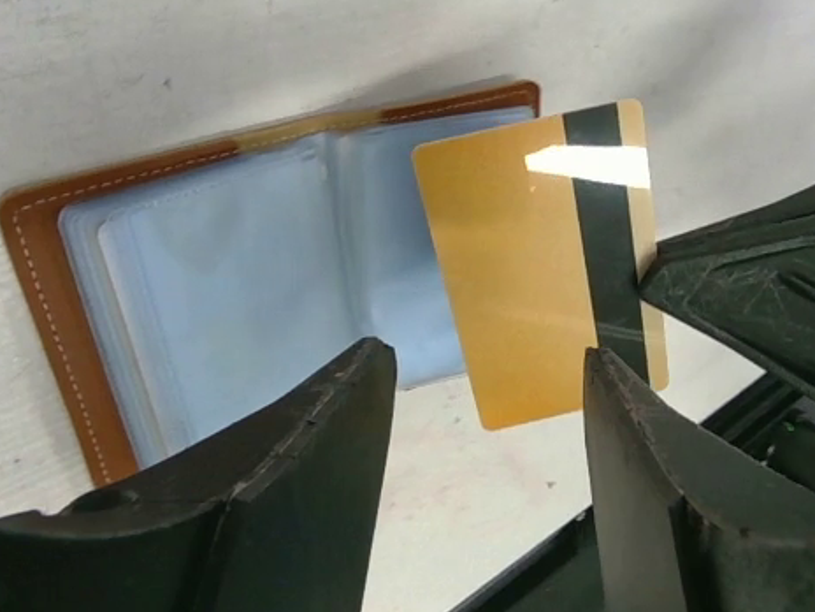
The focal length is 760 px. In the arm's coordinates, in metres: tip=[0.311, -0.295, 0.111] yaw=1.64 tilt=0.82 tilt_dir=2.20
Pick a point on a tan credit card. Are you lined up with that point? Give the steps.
Tan credit card: pixel (538, 203)
Going straight down, the gripper lands at: (270, 218)
Error right in the picture ≈ 0.039 m
Error up in the picture ≈ 0.014 m
Picture right, in the arm's axes = (cos(yaw), sin(yaw)) = (cos(1.64), sin(1.64)) = (-0.069, 0.998)
Picture up, in the arm's axes = (-sin(yaw), cos(yaw)) = (-0.998, -0.069)
Move = error right * picture right + error up * picture up = 0.039 * (-0.069, 0.998) + 0.014 * (-0.998, -0.069) = (-0.017, 0.038) m
Goal = tip + move = (0.311, -0.295) + (-0.017, 0.038) = (0.294, -0.257) m
Distance to move = sqrt((-0.017)^2 + 0.038^2) = 0.042 m
Lined up (within 0.02 m)? 0.042 >= 0.02, so no
